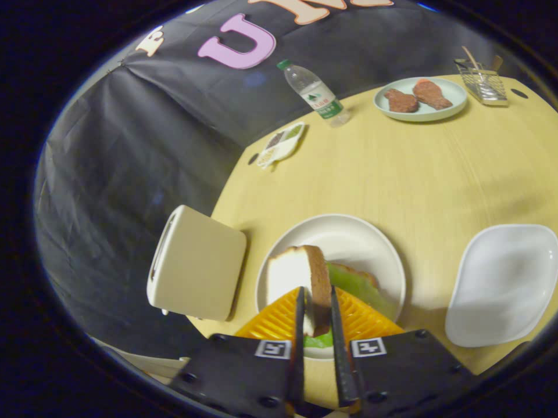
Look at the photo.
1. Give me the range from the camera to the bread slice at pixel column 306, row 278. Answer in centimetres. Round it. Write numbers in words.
thirteen centimetres
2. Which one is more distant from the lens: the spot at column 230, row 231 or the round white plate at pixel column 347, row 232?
the spot at column 230, row 231
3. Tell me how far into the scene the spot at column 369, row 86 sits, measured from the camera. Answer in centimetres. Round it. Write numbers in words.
forty-five centimetres
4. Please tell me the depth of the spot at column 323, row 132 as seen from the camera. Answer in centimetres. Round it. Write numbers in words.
forty-three centimetres
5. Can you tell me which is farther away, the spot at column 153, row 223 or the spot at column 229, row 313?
the spot at column 153, row 223
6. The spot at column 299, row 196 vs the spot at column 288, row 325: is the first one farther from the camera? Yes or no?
yes
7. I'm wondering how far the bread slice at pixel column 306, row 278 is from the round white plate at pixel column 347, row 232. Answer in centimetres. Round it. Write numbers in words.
twelve centimetres
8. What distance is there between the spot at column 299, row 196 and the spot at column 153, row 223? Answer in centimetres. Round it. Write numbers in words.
seventy-six centimetres
